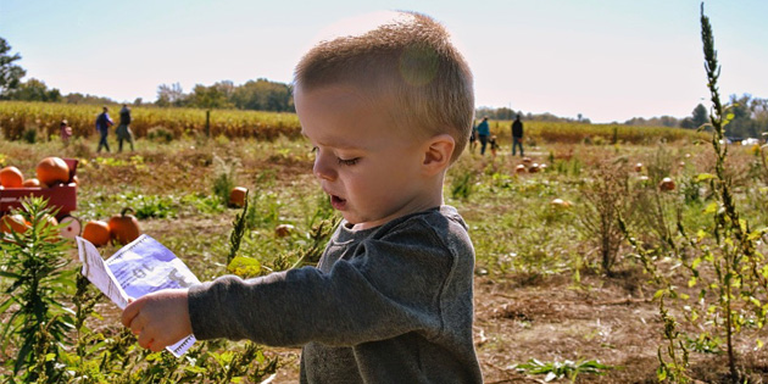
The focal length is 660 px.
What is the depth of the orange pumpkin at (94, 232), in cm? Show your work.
Edge pixels: (82, 234), (110, 234)
True size ≈ 25.1 cm
Size in the image = 110 − 82 = 28 px
Depth = focal length × true size ÷ size in the image = 660 × 25.1 ÷ 28 = 591.6 cm
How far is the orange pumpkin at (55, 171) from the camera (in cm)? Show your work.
Edge pixels: (35, 171), (70, 171)
True size ≈ 31.9 cm
Size in the image = 70 − 35 = 35 px
Depth = focal length × true size ÷ size in the image = 660 × 31.9 ÷ 35 = 601.5 cm
